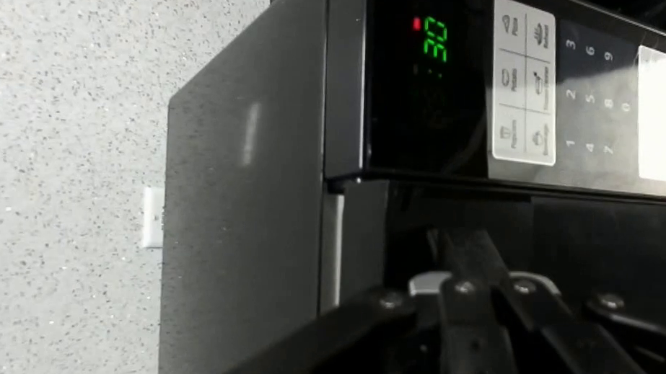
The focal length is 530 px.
What's the depth to the spot at (x=137, y=104) (cm)? A rough figure will do.

65 cm from the camera.

i need the depth for the door @ (x=627, y=254)
Use cm. A rough figure will do.

That's 24 cm.

Estimate the distance between the camera and the lit control panel @ (x=549, y=89). Use cm. A rough figure will do.

Approximately 23 cm.

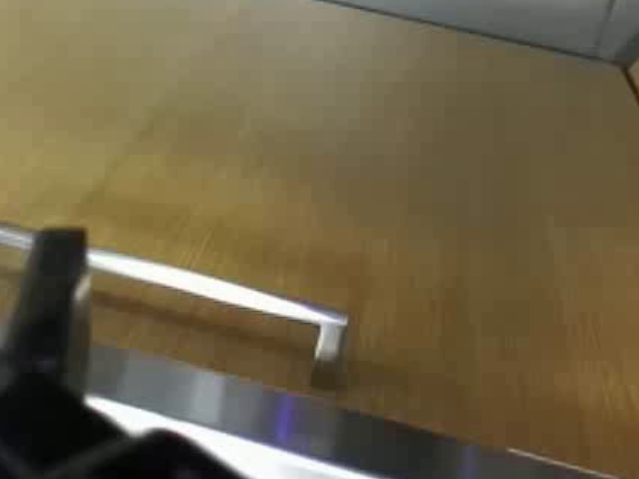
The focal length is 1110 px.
What's the depth to the spot at (x=471, y=21) (cm)? A rough figure will do.

98 cm from the camera.

i need the depth for the spot at (x=448, y=9)
Use cm. A rough figure will do.

That's 98 cm.

Estimate the distance between the camera and the spot at (x=415, y=14). Use cm. A rough figure will do.

Approximately 98 cm.

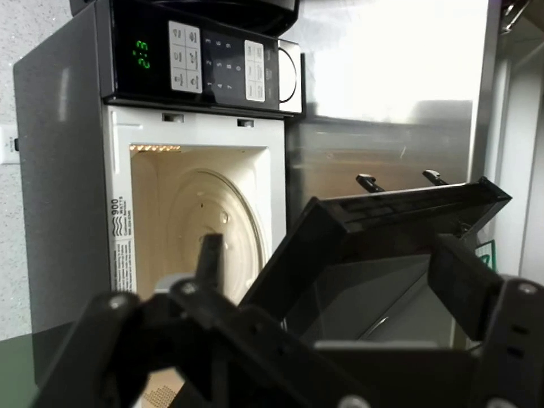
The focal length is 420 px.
What's the depth to the smooth round plate @ (x=226, y=204) (cm)? A rough figure will do.

60 cm from the camera.

i need the depth for the spot at (x=34, y=244)
Use cm. A rough figure will do.

That's 56 cm.

Estimate the distance between the camera and the spot at (x=120, y=247). Use cm. A rough figure will do.

Approximately 40 cm.

